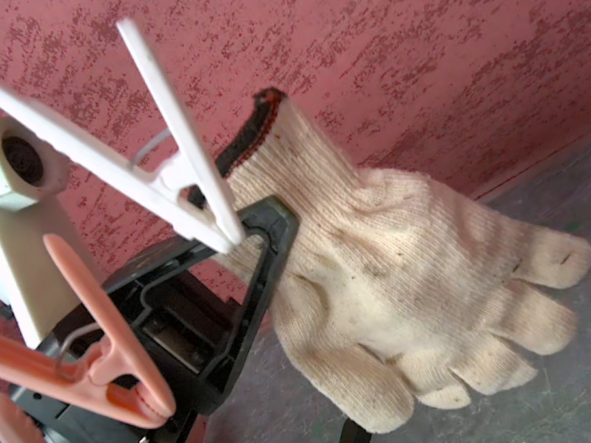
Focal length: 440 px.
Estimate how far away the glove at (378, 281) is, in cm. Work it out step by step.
True size ≈ 10.5 cm
Edges: (324, 393), (429, 178)
Size in the image = √((429 - 324)² + (393 - 178)²) = 239 px
Distance from the camera = focal length · true size / size in the image = 440 · 10.5 / 239 = 19.3 cm
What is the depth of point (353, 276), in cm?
18.6
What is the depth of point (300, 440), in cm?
64.2
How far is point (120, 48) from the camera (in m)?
0.449
